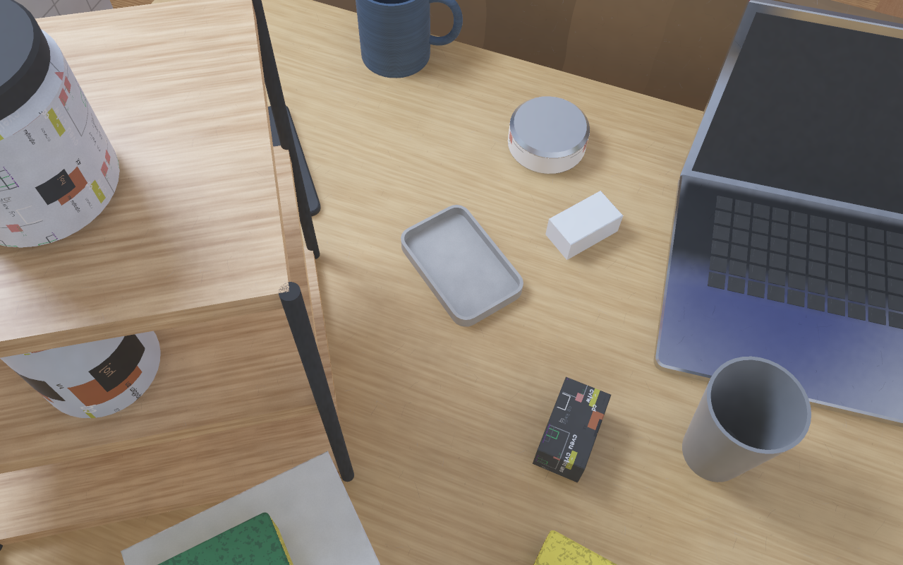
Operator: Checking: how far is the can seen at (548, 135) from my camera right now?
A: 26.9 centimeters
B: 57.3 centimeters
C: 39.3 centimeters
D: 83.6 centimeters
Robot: D
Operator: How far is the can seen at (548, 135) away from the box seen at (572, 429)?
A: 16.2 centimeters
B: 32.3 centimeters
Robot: B
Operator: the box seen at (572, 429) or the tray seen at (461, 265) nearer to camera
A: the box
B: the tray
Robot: A
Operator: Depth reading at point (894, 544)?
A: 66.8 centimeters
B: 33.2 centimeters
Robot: A
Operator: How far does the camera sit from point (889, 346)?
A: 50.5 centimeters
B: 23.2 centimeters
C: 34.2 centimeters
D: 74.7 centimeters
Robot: D
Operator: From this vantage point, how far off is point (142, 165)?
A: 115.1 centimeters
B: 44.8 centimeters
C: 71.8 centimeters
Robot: B
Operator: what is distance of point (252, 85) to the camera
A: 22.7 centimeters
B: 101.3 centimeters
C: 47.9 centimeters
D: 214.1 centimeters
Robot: C
